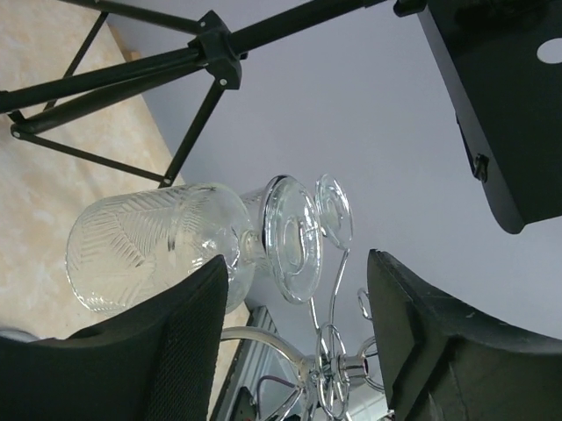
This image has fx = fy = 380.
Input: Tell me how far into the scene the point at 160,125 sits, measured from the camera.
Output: About 711 mm.
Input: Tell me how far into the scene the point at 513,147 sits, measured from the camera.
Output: About 234 mm.
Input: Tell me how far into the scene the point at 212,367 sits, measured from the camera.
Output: About 119 mm.
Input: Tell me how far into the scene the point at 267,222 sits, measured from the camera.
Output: About 166 mm.
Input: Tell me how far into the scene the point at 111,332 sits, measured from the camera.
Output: About 74 mm.
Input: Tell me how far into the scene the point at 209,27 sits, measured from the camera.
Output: About 332 mm.
